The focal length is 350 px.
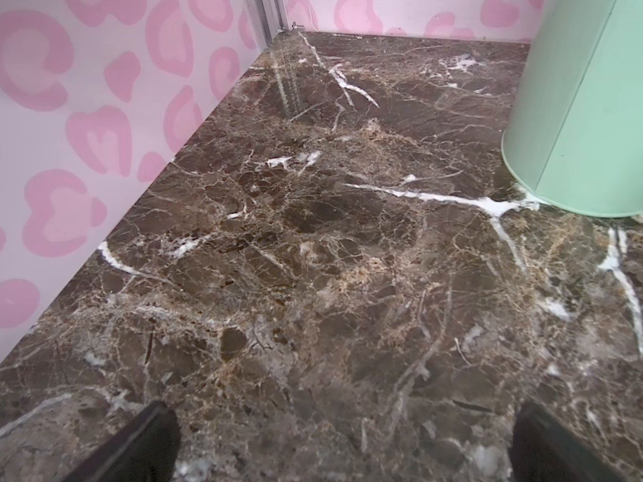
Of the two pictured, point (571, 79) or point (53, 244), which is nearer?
point (571, 79)

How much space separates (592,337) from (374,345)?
4.24 inches

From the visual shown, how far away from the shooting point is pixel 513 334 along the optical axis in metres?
0.177

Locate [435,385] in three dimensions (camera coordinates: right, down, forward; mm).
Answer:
(56, 65, 171)

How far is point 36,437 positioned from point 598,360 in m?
0.282

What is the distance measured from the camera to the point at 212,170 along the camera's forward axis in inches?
11.37

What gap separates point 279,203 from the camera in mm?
256

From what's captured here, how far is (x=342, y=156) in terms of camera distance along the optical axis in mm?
273

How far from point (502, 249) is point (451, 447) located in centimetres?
10.5

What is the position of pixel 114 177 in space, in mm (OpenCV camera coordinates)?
(-178, -53, 313)

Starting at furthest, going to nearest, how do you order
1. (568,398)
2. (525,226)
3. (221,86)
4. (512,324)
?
(221,86) → (525,226) → (512,324) → (568,398)

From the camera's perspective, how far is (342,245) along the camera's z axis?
226 mm

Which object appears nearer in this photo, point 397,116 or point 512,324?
point 512,324

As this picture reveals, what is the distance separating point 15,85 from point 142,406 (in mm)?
212

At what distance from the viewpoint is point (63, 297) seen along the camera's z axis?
0.241 m

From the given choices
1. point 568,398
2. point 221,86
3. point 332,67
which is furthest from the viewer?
point 221,86

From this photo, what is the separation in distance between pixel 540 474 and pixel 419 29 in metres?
0.405

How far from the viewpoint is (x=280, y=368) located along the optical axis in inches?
7.47

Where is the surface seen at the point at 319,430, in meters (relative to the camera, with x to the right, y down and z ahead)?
(0.000, 0.083, 0.170)

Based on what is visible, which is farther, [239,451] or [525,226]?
[525,226]

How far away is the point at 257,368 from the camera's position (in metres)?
0.192

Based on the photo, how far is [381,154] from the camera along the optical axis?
266 millimetres

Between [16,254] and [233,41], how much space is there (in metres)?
0.286
